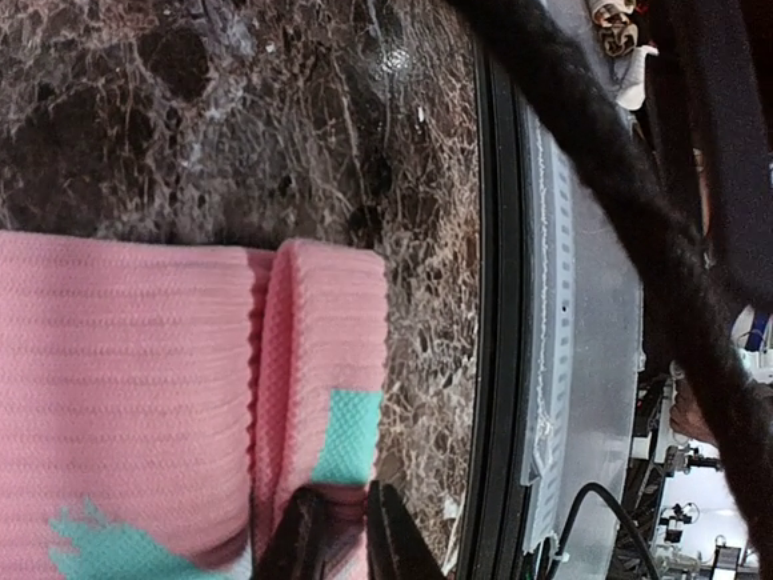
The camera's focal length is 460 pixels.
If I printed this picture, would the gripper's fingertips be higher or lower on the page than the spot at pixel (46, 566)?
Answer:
higher
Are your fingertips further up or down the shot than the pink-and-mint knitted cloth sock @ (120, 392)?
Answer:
down
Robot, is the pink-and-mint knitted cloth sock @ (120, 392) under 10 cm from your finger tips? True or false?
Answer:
true
